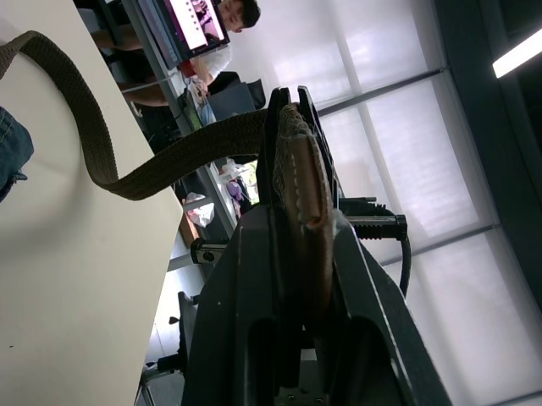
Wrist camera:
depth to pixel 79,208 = 32.5 cm
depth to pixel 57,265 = 27.5 cm
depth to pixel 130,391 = 30.8 cm
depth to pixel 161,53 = 131.8 cm
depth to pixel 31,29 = 32.9 cm
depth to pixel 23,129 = 26.0 cm
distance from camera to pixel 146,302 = 39.1 cm
